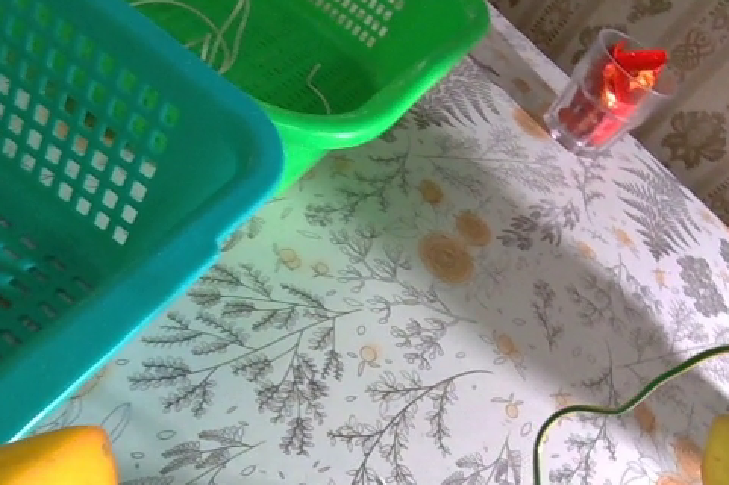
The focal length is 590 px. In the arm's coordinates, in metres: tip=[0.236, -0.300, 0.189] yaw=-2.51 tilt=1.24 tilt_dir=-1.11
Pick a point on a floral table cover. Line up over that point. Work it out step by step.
Floral table cover: pixel (463, 279)
Where the gripper would land: below the image
Offset right in the image ≈ 0.124 m
Offset up in the image ≈ 0.197 m
Image right, in the arm's axes = (cos(yaw), sin(yaw)) = (cos(-2.51), sin(-2.51)) = (-0.807, -0.590)
Image up, in the arm's axes = (-sin(yaw), cos(yaw)) = (0.590, -0.807)
Move = offset right × image right + offset up × image up = 0.124 × (-0.807, -0.590) + 0.197 × (0.590, -0.807) = (0.016, -0.232) m
New position = tip + move = (0.236, -0.300) + (0.016, -0.232) = (0.252, -0.532) m
Distance to move = √(0.016² + (-0.232)²) = 0.233 m
Already lined up (within 0.02 m)? 0.233 ≥ 0.02, so no
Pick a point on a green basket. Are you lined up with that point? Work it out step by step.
Green basket: pixel (362, 3)
Where the gripper would land: below the image
Offset right in the image ≈ 0.026 m
Offset up in the image ≈ 0.393 m
Image right, in the arm's axes = (cos(yaw), sin(yaw)) = (cos(-2.51), sin(-2.51)) = (-0.807, -0.590)
Image up, in the arm's axes = (-sin(yaw), cos(yaw)) = (0.590, -0.807)
Move = offset right × image right + offset up × image up = 0.026 × (-0.807, -0.590) + 0.393 × (0.590, -0.807) = (0.211, -0.332) m
New position = tip + move = (0.236, -0.300) + (0.211, -0.332) = (0.447, -0.632) m
Distance to move = √(0.211² + (-0.332)²) = 0.393 m
Lined up (within 0.02 m)? 0.393 ≥ 0.02, so no
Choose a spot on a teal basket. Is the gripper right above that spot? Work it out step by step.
Teal basket: pixel (85, 162)
Where the gripper would land: below the image
Offset right in the image ≈ -0.090 m
Offset up in the image ≈ 0.154 m
Image right, in the arm's axes = (cos(yaw), sin(yaw)) = (cos(-2.51), sin(-2.51)) = (-0.807, -0.590)
Image up, in the arm's axes = (-sin(yaw), cos(yaw)) = (0.590, -0.807)
Move = offset right × image right + offset up × image up = -0.090 × (-0.807, -0.590) + 0.154 × (0.590, -0.807) = (0.163, -0.071) m
New position = tip + move = (0.236, -0.300) + (0.163, -0.071) = (0.399, -0.371) m
Distance to move = √(0.163² + (-0.071)²) = 0.178 m
Lined up (within 0.02 m)? 0.178 ≥ 0.02, so no
